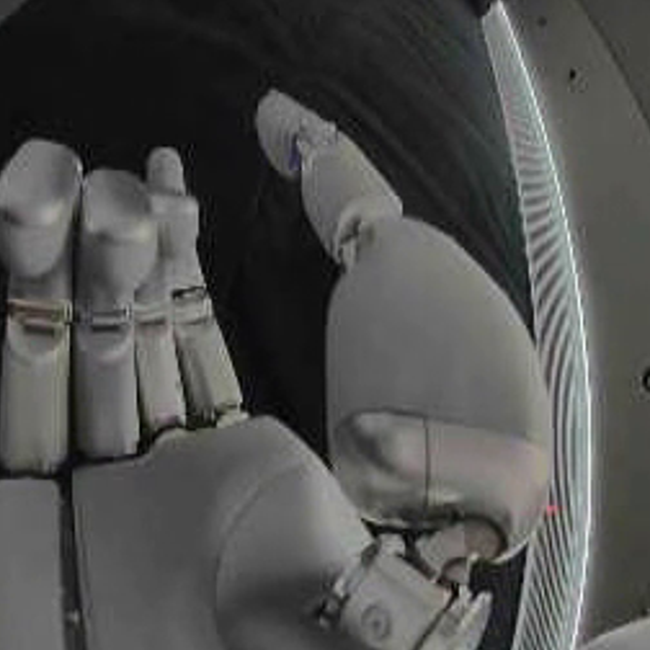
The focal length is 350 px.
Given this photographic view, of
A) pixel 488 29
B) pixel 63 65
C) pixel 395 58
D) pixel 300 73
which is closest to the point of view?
pixel 63 65

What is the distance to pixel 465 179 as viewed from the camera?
138.4 centimetres

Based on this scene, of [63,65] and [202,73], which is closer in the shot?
[63,65]

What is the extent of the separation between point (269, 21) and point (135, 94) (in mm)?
488

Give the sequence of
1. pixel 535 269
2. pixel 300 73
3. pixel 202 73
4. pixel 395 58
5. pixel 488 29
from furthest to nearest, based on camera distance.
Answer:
pixel 488 29 > pixel 535 269 > pixel 395 58 > pixel 300 73 > pixel 202 73

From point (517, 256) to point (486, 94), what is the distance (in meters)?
0.930

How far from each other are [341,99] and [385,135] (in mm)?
187

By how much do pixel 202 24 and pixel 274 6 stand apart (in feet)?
0.960

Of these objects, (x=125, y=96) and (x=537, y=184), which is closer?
(x=125, y=96)

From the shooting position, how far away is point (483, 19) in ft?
7.925

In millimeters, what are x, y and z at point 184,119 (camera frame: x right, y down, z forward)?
(-290, -340, 625)

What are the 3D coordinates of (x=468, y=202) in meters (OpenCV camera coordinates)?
(0.600, -0.372, 1.348)

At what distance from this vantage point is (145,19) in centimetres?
58.5

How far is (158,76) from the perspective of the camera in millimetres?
595

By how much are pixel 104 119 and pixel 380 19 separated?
1235 mm

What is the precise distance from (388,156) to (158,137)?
72.0cm

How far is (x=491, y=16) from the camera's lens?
91.55 inches

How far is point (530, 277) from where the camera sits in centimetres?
169.3

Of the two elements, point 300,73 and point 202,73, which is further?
point 300,73

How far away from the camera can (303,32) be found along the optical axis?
0.906 meters

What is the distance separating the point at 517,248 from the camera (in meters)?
1.640

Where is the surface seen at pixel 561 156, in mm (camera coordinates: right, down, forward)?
(1367, -657, 1655)

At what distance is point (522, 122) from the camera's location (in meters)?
1.933
